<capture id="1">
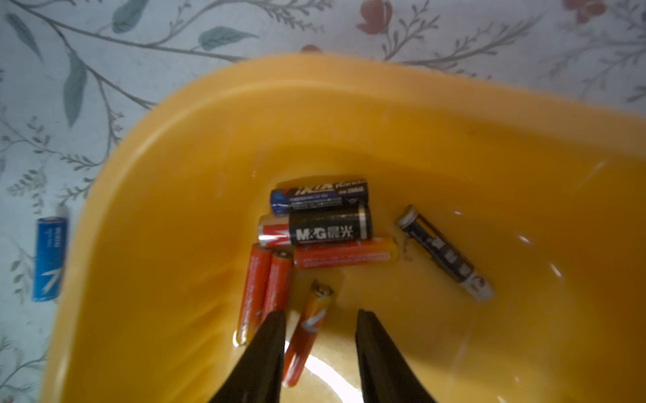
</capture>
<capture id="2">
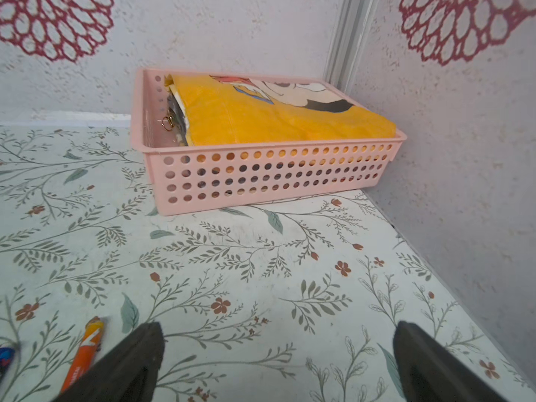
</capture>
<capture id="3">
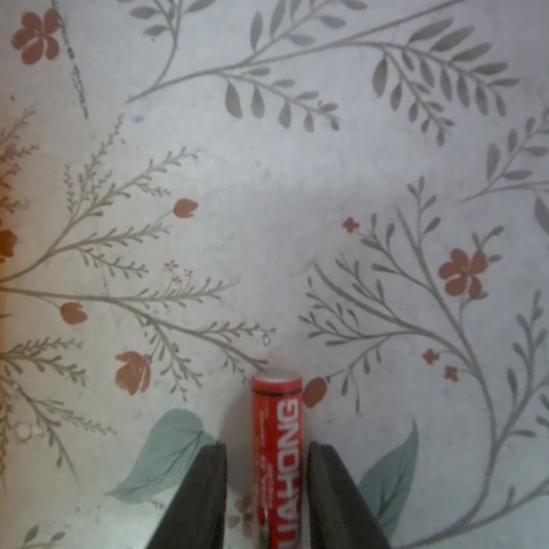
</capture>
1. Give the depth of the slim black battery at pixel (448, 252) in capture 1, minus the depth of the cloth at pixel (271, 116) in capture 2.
-8.0 inches
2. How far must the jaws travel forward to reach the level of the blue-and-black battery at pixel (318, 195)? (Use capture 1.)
0.9 inches
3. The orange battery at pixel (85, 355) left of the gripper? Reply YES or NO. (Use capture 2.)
YES
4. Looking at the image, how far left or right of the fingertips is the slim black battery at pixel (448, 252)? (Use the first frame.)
right 2.0 inches
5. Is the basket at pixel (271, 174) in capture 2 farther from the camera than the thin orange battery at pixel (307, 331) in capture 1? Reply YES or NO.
YES
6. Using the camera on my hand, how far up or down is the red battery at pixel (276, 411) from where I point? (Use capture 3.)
up 0.8 inches
